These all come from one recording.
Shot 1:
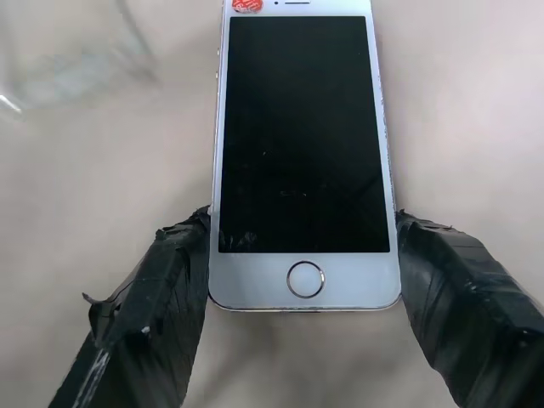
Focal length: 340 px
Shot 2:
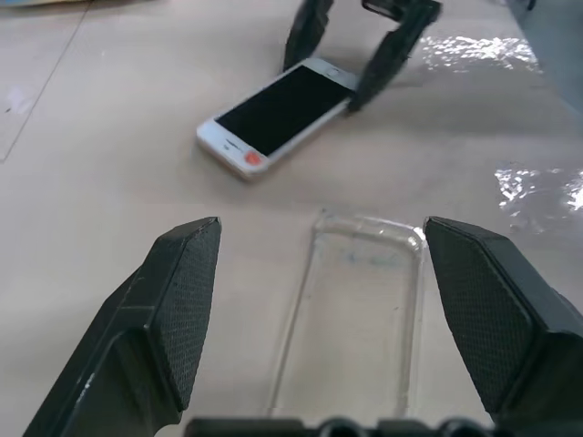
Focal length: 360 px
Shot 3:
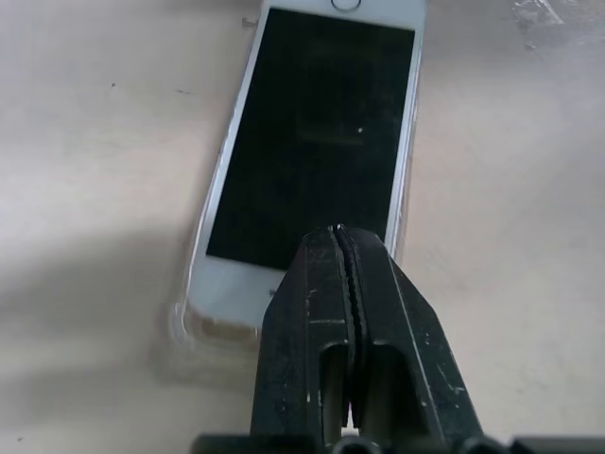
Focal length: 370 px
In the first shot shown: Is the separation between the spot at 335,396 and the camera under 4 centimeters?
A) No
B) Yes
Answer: A
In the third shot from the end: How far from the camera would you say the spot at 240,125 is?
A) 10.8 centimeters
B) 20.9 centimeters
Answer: A
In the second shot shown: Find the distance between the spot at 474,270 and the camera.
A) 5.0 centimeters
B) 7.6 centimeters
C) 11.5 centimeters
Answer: B
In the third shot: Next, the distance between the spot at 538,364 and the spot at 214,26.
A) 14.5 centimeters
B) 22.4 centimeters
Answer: A
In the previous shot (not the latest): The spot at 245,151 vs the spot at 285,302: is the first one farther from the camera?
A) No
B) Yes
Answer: B
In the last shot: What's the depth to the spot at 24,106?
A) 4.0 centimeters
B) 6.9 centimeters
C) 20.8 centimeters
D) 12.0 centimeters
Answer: D
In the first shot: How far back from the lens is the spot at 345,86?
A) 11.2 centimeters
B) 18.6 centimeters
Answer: A
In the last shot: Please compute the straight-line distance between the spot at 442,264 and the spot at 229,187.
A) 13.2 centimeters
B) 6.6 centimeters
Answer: B
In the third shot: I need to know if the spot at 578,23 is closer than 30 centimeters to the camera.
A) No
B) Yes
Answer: B
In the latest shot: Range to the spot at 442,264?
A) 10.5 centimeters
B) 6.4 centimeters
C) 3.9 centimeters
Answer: A
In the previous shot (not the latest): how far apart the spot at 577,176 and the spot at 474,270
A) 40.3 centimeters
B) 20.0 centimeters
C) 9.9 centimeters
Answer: B
